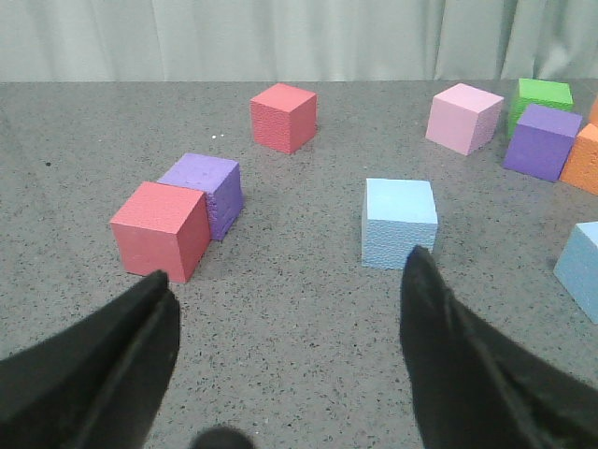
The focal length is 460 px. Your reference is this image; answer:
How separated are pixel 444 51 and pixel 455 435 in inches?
28.87

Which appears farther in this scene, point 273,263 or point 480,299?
point 273,263

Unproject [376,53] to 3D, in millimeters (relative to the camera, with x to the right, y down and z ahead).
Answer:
(122, -240, 737)

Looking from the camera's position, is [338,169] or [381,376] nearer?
[381,376]

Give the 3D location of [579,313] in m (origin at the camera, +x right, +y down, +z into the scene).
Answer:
(0.232, 0.091, 0.383)

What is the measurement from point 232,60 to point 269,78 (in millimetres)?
66

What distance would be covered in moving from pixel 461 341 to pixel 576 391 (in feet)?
0.068

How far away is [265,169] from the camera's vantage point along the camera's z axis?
0.556 metres

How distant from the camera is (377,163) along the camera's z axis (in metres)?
0.565

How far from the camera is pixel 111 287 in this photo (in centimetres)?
40.9

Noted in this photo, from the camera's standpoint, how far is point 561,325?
1.225 ft

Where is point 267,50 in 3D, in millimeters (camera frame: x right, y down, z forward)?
(-51, -245, 733)

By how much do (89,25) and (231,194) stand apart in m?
0.446

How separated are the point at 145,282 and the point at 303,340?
0.282 m

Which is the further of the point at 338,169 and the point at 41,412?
the point at 338,169

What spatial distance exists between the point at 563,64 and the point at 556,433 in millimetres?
830

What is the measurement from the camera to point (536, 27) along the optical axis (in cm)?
70.8

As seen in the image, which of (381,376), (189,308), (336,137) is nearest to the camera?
(381,376)

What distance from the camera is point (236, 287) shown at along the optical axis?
40.8 cm

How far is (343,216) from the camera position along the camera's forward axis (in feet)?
1.589

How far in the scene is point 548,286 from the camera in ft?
1.333

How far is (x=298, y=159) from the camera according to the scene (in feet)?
1.877

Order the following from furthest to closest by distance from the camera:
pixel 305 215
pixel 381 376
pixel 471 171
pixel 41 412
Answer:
1. pixel 471 171
2. pixel 305 215
3. pixel 381 376
4. pixel 41 412
